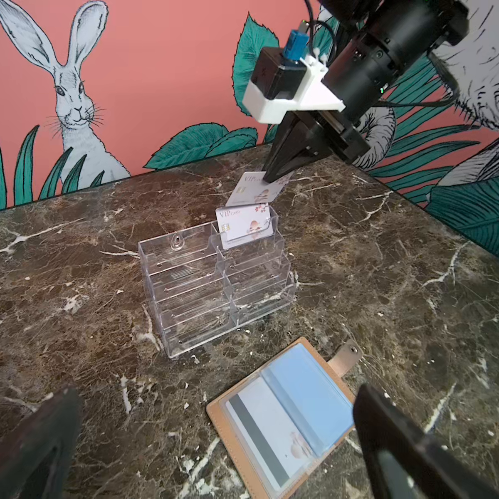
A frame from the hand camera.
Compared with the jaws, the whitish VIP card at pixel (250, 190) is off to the right.
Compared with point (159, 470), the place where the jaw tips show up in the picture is higher.
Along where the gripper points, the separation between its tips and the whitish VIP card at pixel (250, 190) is 27.8 centimetres.
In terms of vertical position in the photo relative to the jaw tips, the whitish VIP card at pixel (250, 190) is further up.
